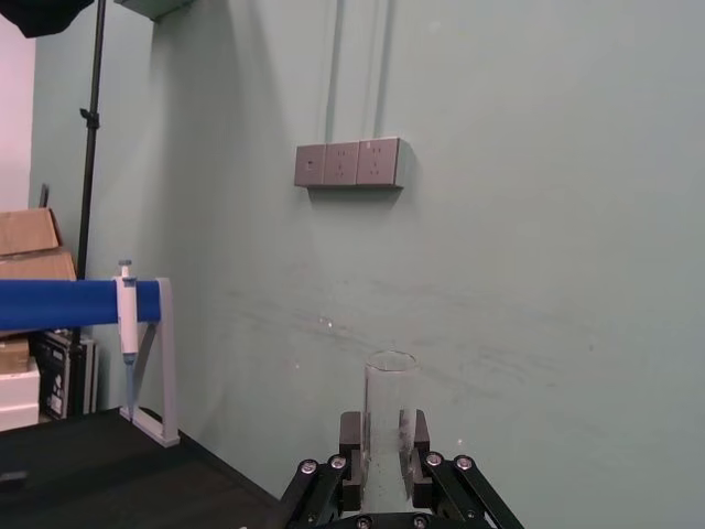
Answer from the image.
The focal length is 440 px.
> Which is the more faraway one, the spot at pixel column 405, row 164 or the spot at pixel column 248, row 95?
Comparing the spot at pixel column 405, row 164 with the spot at pixel column 248, row 95, the object at greater depth is the spot at pixel column 248, row 95.
> what depth is the spot at pixel column 201, row 94 at
Answer in m. A rough figure will do.
The picture puts the spot at pixel column 201, row 94 at a depth of 1.2m.
> I need to know which is nearer the camera, the spot at pixel column 223, row 224 or the spot at pixel column 134, row 106.
In this photo, of the spot at pixel column 223, row 224 and the spot at pixel column 134, row 106, the one closer to the camera is the spot at pixel column 223, row 224.
